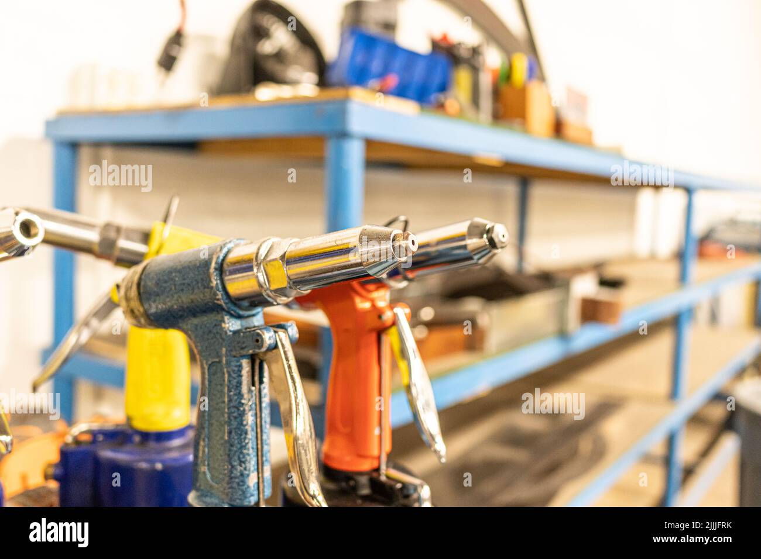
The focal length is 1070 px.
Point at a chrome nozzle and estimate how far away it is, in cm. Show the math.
Position in the image: (93, 237)
Edge pixels: (30, 210), (147, 251)
Size in the image = √((147 − 30)² + (251 − 210)²) = 124 px
Actual size ≈ 8.3 cm
Distance = focal length × actual size ÷ size in the image = 1070 × 8.3 ÷ 124 = 71.6 cm
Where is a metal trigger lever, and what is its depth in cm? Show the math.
Position in the image: (294, 420)
Edge pixels: (273, 327), (314, 505)
Size in the image = √((314 − 273)² + (505 − 327)²) = 183 px
Actual size ≈ 10.2 cm
Distance = focal length × actual size ÷ size in the image = 1070 × 10.2 ÷ 183 = 59.6 cm
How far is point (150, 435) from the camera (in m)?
0.72
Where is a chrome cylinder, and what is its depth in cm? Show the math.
Position in the image: (312, 263)
Edge pixels: (223, 280), (415, 242)
Size in the image = √((415 − 223)² + (280 − 242)²) = 196 px
Actual size ≈ 10.4 cm
Distance = focal length × actual size ÷ size in the image = 1070 × 10.4 ÷ 196 = 56.8 cm
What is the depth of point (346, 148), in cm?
83.3
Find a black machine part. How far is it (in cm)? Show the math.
Position in the image: (360, 489)
Edge pixels: (281, 489), (425, 486)
Size in the image = √((425 − 281)² + (489 − 486)²) = 144 px
Actual size ≈ 9.7 cm
Distance = focal length × actual size ÷ size in the image = 1070 × 9.7 ÷ 144 = 72.1 cm
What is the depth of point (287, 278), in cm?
57.6
